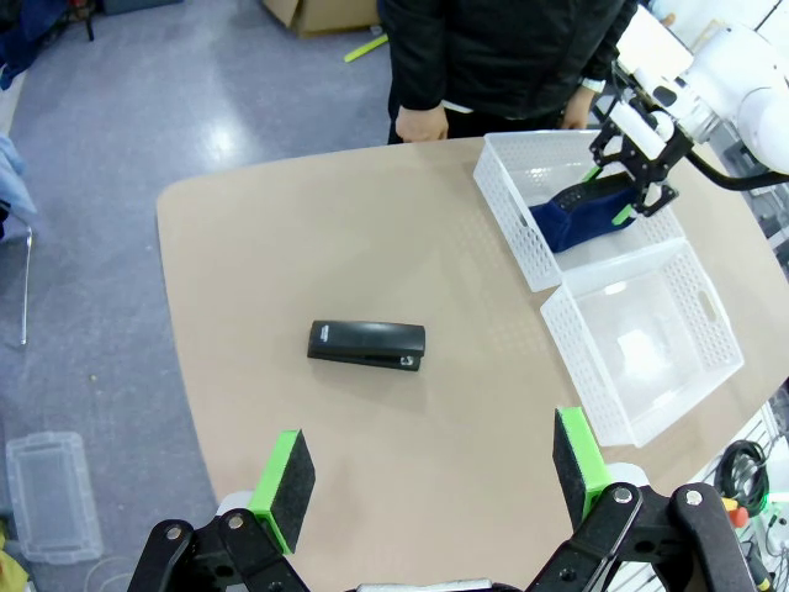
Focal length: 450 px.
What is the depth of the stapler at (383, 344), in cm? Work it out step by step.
Physical span: about 11.3 cm
Edge pixels: (309, 337), (425, 349)
Span in the image = sqrt((425 - 309)^2 + (349 - 337)^2) = 117 px
Distance = focal length * physical span / span in the image = 450 * 11.3 / 117 = 43.5 cm
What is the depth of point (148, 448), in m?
1.13
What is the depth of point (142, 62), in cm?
172.9
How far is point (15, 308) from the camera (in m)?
1.16
